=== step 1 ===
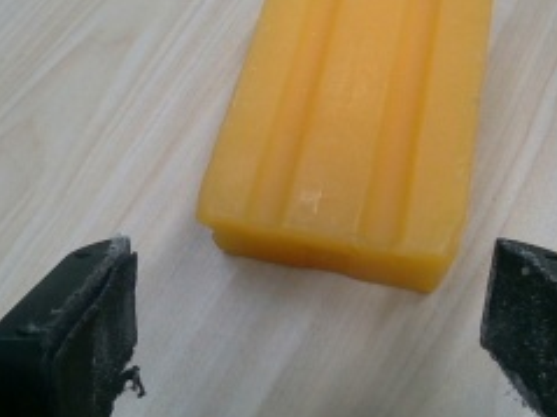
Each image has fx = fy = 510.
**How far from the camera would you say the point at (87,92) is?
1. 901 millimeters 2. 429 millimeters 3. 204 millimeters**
3

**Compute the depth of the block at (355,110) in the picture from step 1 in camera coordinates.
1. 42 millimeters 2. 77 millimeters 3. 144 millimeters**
3

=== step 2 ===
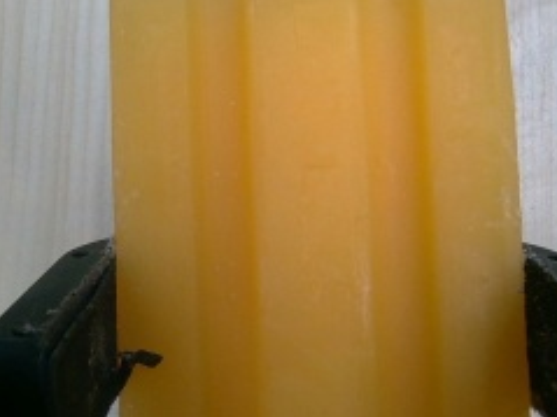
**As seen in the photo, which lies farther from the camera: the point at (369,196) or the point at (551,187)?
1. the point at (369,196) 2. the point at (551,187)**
2

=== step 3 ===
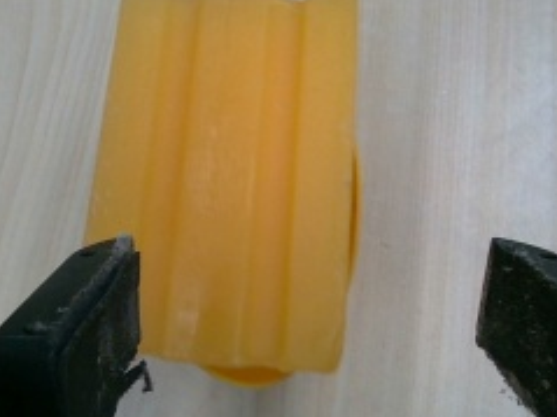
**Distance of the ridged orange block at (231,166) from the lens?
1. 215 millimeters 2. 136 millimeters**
2

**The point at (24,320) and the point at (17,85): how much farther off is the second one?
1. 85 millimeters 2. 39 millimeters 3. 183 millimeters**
3

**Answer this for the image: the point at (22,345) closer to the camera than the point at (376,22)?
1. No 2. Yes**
2

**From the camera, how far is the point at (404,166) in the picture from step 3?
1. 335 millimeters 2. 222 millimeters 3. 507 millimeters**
2

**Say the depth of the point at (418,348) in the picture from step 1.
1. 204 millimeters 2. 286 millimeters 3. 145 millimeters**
3

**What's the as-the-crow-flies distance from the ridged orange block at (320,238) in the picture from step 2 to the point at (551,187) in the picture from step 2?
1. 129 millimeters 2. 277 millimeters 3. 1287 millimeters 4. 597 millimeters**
1

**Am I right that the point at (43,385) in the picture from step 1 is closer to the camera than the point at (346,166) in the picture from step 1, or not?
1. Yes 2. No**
1

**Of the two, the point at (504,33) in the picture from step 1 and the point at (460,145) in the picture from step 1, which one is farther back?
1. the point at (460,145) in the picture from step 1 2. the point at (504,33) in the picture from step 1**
2

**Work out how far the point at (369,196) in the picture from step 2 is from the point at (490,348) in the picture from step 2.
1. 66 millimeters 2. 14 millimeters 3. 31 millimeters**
3

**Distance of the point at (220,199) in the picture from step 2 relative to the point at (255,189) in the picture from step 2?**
6 millimeters

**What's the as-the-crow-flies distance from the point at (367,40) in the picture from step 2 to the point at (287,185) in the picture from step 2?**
30 millimeters

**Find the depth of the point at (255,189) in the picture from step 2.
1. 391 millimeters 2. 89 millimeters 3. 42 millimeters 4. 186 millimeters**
2

